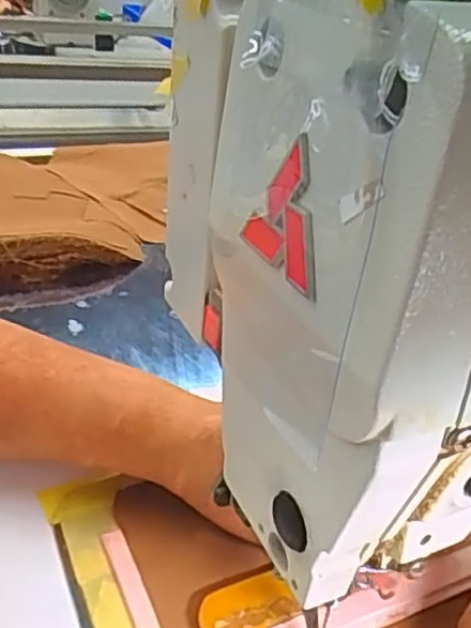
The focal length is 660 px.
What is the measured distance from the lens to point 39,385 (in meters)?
0.31

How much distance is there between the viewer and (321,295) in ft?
0.49

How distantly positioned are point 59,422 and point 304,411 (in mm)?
171

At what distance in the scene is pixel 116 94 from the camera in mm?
1098

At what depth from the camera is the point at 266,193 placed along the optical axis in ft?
0.57

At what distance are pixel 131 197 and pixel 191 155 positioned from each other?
0.50m

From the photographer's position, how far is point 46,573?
0.30 metres

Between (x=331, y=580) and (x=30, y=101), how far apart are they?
1.02m

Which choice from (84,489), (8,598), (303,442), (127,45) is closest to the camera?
(303,442)

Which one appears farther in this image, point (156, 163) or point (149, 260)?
point (156, 163)

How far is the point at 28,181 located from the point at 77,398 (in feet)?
1.45

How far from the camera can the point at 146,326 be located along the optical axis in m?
0.49

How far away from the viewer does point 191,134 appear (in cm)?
22.9

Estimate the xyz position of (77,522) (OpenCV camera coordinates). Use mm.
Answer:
(-78, 103, 332)

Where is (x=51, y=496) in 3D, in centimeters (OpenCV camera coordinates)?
(-9.5, 9.5, 34.7)

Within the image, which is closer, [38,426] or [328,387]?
[328,387]

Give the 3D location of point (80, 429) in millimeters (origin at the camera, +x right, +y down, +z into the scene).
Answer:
(-73, 54, 316)

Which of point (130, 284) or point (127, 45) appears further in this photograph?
point (127, 45)

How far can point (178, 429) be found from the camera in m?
0.31

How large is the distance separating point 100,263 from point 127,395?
0.839 ft

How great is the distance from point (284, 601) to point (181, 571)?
5.0cm

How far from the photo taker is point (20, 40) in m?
1.85

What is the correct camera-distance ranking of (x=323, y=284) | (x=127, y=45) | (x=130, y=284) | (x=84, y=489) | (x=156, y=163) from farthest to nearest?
(x=127, y=45)
(x=156, y=163)
(x=130, y=284)
(x=84, y=489)
(x=323, y=284)
